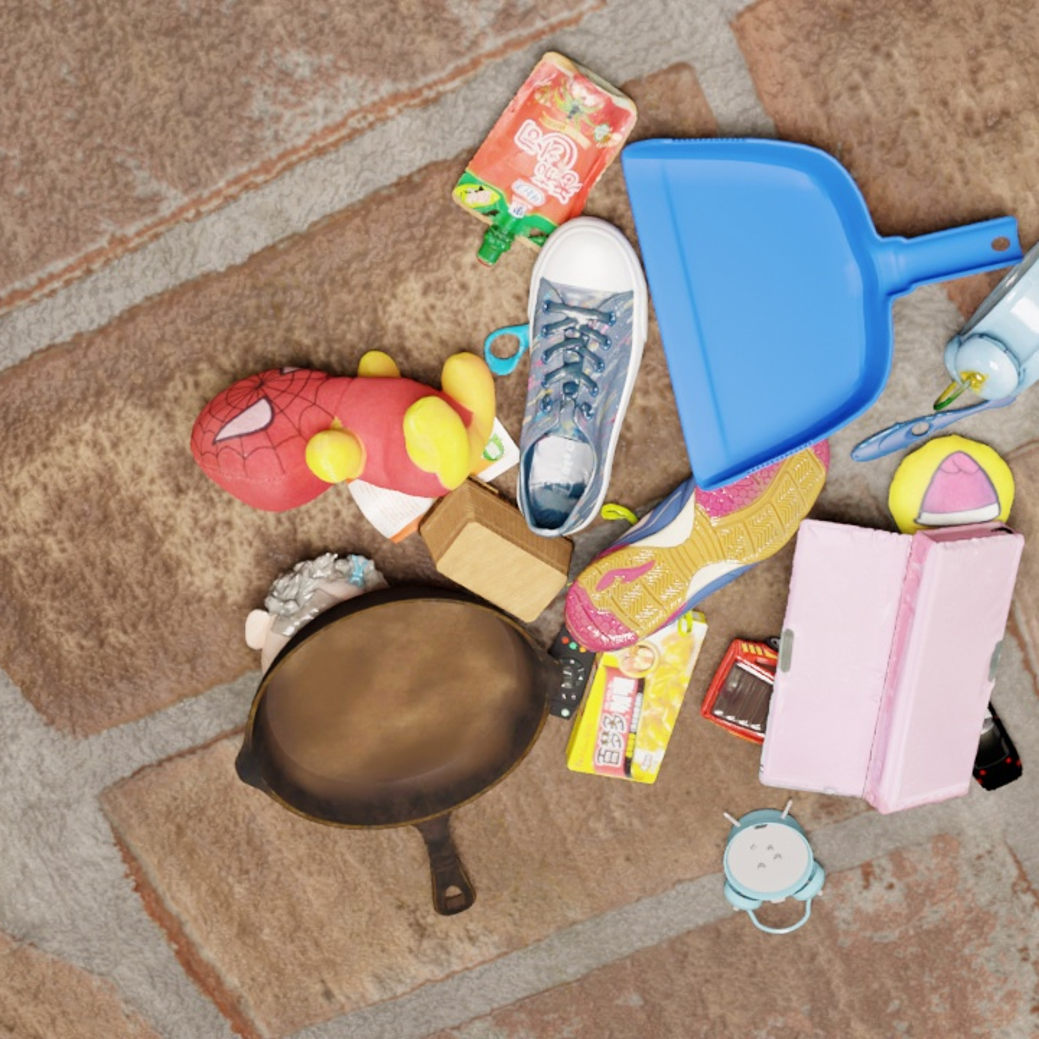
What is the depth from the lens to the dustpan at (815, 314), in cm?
92.9
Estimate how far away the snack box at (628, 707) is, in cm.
106.6
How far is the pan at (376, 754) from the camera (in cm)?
104.9
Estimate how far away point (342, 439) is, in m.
0.89
